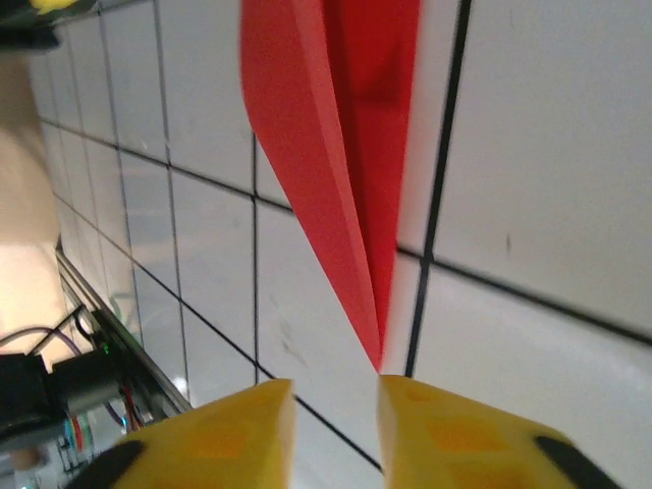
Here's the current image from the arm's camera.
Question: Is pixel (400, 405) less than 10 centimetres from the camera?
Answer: yes

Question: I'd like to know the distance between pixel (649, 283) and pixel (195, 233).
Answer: 23.2 centimetres

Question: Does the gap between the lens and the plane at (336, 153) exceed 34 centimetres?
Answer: no

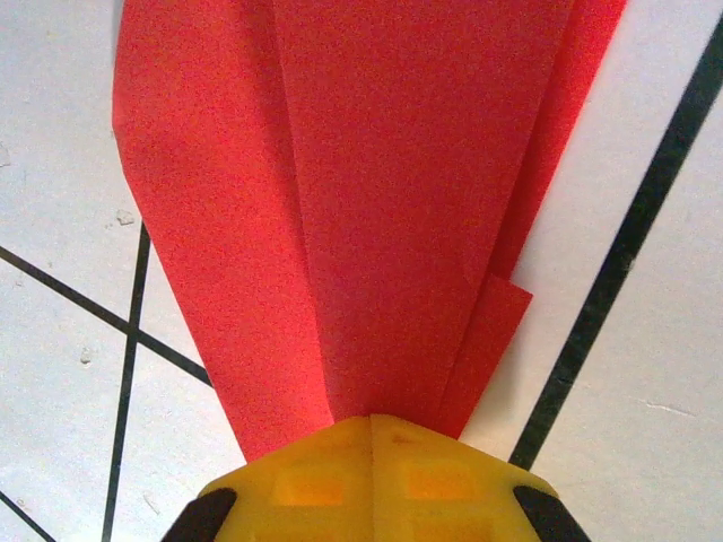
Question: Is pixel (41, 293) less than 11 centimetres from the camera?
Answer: no

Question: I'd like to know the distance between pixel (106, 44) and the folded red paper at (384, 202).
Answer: 8.4 centimetres

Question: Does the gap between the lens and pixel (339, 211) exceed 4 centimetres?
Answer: yes

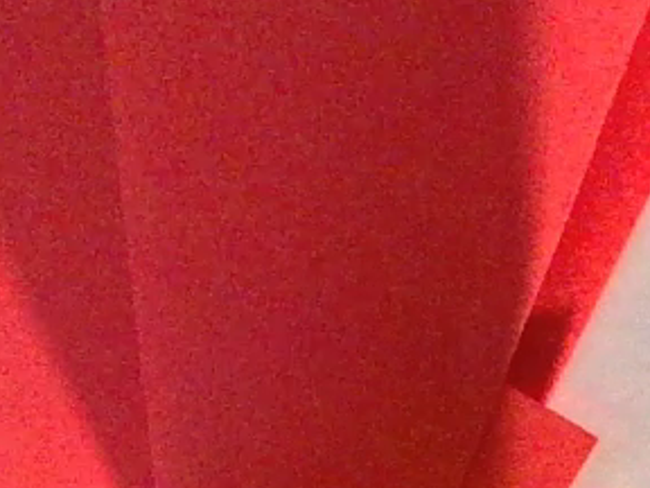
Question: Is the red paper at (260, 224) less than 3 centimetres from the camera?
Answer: no

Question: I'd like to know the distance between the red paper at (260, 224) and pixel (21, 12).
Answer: 3.3 centimetres

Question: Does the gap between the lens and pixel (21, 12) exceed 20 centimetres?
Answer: no

